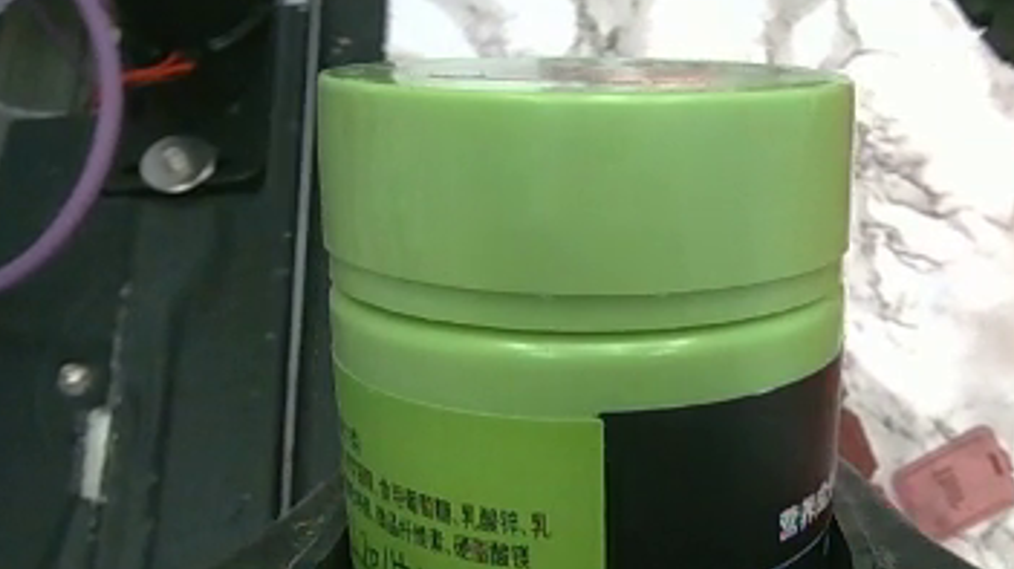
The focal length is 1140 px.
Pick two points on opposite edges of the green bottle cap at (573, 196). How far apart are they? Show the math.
Real span ≈ 4.5 cm
Edges: (325, 196), (847, 196)
Span in pixels = 847 − 325 = 522 px
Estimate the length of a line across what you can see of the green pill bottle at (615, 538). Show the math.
Real span ≈ 4.5 cm
Edges: (351, 538), (827, 538)
Span in pixels = 827 − 351 = 476 px
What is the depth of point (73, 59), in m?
0.51
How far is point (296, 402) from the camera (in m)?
0.42
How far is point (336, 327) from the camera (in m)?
0.10
